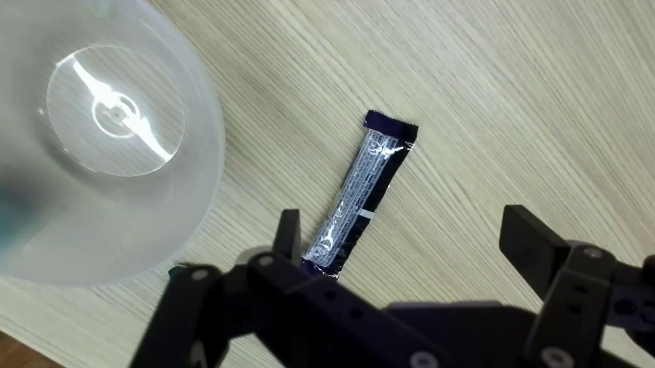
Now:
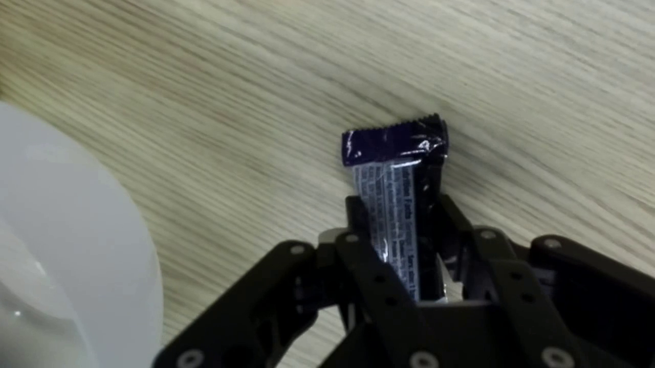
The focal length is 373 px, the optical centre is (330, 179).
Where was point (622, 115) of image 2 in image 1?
[463, 140]
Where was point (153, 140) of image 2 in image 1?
[221, 73]
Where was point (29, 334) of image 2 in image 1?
[62, 176]
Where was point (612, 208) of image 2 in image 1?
[447, 183]
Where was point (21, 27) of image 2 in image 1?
out of view
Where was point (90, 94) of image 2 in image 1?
[190, 30]
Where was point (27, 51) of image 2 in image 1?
out of view
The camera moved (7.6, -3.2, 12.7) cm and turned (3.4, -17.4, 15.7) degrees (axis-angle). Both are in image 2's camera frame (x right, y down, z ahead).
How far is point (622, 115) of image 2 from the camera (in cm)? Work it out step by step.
Same point in image 1: (463, 140)
Lens distortion: small
Corrected for the turn = (463, 140) rotated by (-3.4, 17.4, -15.7) degrees = (591, 100)
Disparity in x = 591 - 622 = -31 px
Pixels from centre = 591 - 330 = 261 px
Depth = (focal length · move right - pixels from centre · move ahead) / disparity = (373 · 7.6 - 261 · 12.7) / (-31) = (2834.8 - 3314.7) / (-31) = -479.9 / (-31) = 15.5 cm
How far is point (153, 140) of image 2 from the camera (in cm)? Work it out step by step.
Same point in image 1: (221, 73)
Lens distortion: small
Corrected for the turn = (221, 73) rotated by (-3.4, 17.4, -15.7) degrees = (317, 117)
Disparity in x = 317 - 153 = 164 px
Pixels from centre = 317 - 330 = -13 px
Depth = (focal length · move right - pixels from centre · move ahead) / disparity = (373 · 7.6 - (-13) · 12.7) / 164 = (2834.8 - (-165.1)) / 164 = 2999.9 / 164 = 18.3 cm
